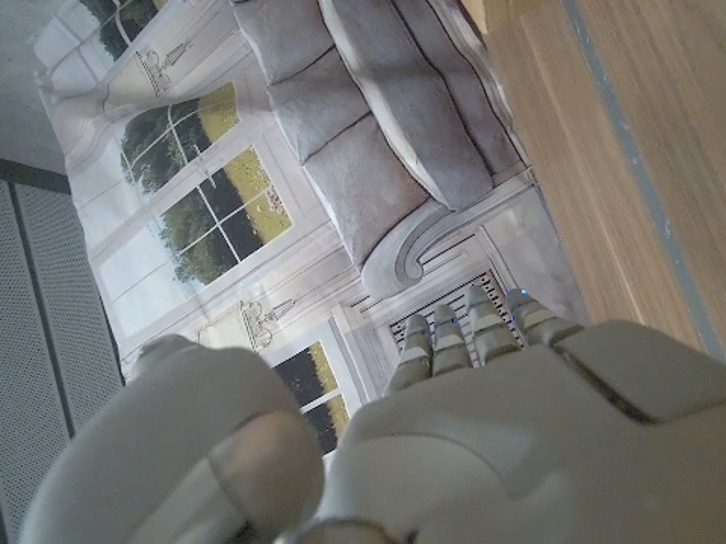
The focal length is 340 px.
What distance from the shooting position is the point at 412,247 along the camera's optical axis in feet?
1.835

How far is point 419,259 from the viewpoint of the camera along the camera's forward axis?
55.5cm

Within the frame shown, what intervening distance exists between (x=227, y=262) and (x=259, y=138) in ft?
0.718

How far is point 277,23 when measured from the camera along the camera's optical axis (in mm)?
699

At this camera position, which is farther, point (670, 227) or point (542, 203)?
point (542, 203)

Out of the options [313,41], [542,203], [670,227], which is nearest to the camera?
[670,227]

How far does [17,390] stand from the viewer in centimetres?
117.9

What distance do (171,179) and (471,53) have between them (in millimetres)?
582

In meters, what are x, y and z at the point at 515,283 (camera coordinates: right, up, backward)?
(0.240, -0.017, -0.506)

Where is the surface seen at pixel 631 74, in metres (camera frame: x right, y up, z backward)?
(0.180, 0.121, -0.211)

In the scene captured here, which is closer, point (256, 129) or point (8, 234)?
point (256, 129)

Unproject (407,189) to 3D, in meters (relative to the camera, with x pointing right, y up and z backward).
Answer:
(0.077, 0.126, -0.559)

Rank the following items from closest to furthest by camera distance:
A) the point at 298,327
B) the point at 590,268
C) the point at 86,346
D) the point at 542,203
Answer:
the point at 590,268 < the point at 542,203 < the point at 298,327 < the point at 86,346

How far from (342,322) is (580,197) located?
0.395 meters

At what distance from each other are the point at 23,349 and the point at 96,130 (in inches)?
34.59

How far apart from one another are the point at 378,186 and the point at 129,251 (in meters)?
0.524

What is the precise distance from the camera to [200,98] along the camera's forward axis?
72.3cm

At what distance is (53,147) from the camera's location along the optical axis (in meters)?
1.442

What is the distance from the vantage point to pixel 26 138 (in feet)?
4.475

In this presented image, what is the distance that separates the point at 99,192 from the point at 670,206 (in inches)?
37.00

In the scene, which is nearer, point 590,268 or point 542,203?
point 590,268

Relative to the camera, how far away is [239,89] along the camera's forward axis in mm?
699

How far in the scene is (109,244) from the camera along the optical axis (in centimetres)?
74.5
